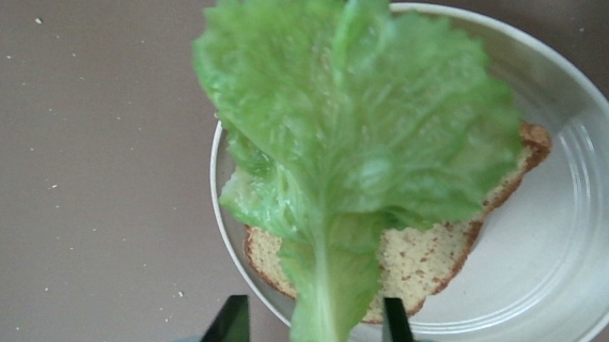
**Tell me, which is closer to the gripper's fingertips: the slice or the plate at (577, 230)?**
the slice

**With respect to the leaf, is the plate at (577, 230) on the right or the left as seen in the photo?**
right

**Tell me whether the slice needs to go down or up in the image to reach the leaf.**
up

